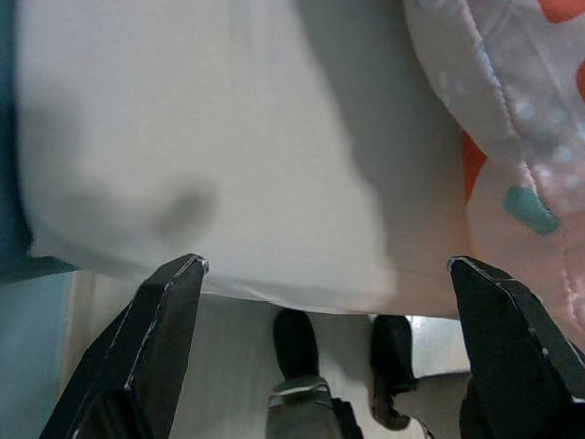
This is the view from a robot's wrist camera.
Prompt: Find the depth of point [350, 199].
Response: It's 26.9 cm away.

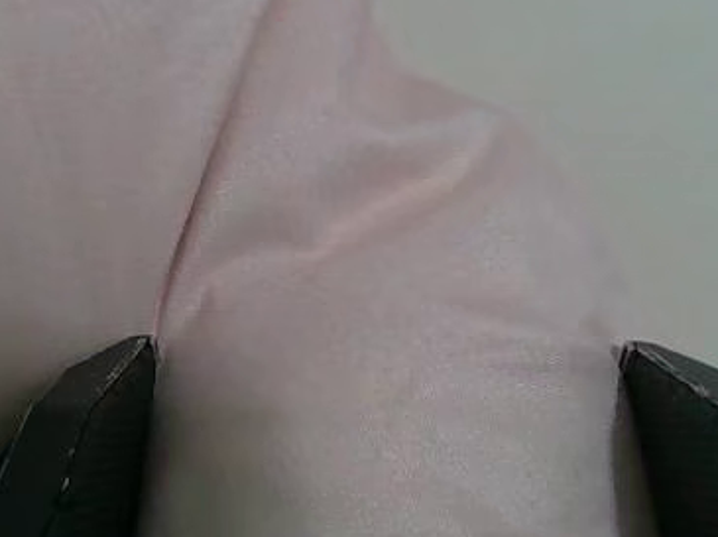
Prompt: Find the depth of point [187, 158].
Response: It's 10.4 cm away.

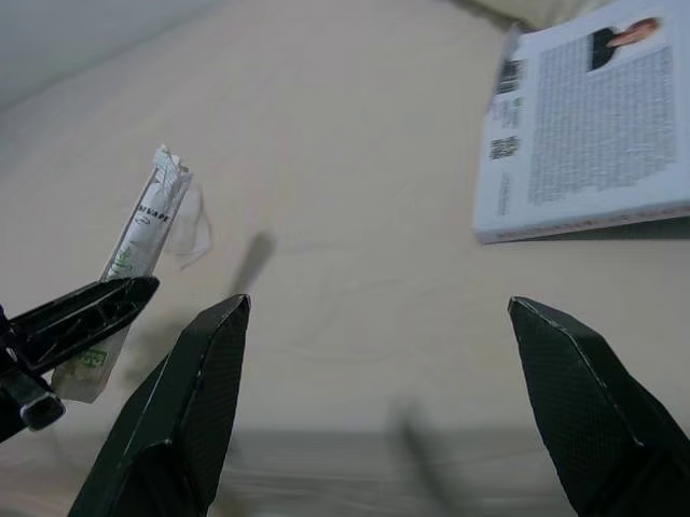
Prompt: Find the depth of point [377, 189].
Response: It's 29.8 cm away.

